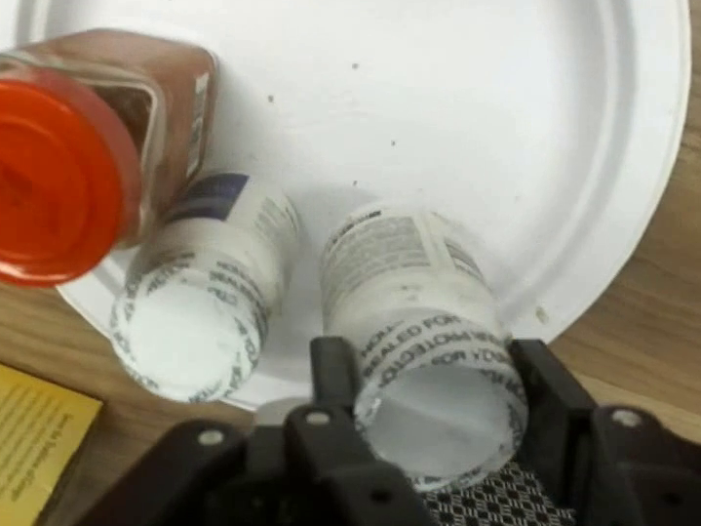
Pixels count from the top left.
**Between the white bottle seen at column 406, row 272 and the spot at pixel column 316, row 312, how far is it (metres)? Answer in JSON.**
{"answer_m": 0.097}

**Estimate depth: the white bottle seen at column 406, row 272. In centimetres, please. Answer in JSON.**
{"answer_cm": 17.3}

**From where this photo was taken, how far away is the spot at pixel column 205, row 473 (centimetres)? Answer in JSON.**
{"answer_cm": 10.6}

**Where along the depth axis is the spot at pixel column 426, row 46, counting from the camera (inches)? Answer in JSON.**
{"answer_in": 9.2}

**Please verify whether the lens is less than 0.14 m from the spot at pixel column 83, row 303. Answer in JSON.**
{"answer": false}

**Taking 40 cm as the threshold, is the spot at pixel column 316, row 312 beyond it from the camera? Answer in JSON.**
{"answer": false}

